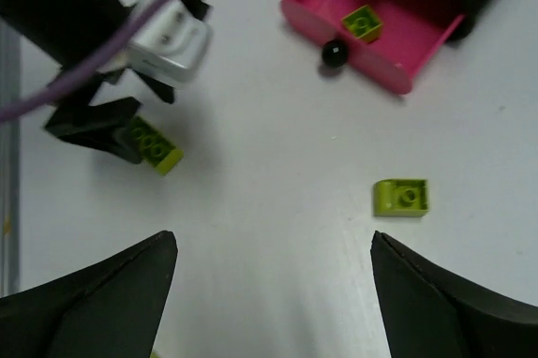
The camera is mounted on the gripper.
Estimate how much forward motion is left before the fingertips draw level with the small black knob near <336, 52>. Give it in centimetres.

28.3

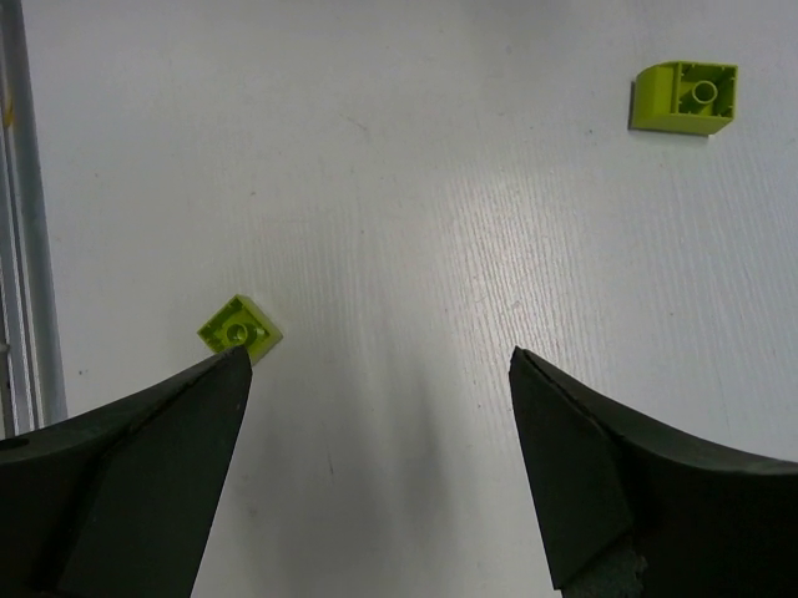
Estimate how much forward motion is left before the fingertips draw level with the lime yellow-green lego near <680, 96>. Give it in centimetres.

18.7

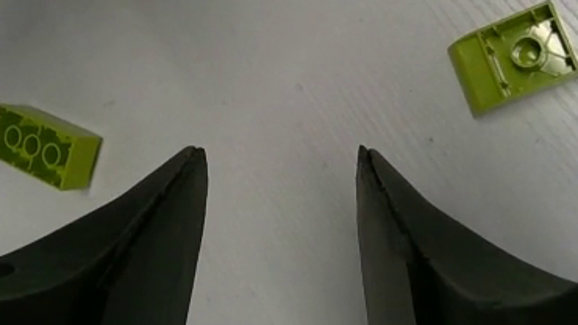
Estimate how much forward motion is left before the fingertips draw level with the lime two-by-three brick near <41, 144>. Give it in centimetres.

11.7

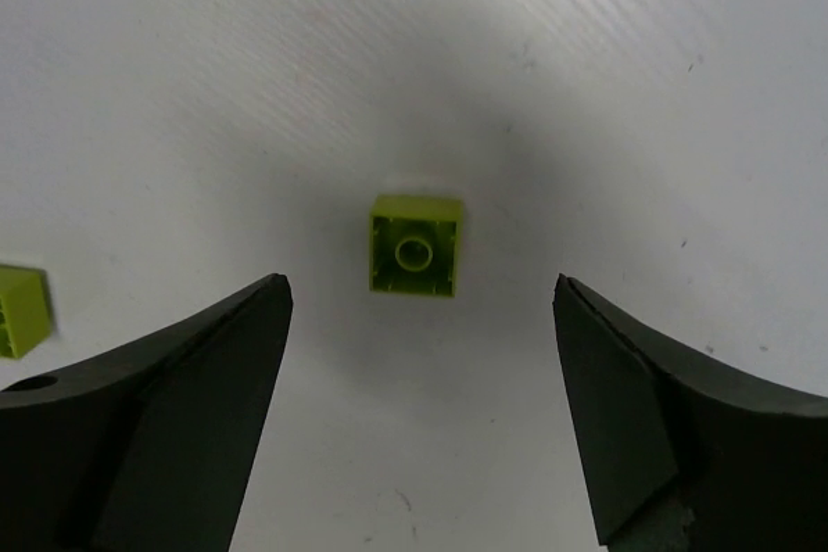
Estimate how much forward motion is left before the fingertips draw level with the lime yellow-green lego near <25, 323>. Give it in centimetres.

2.7

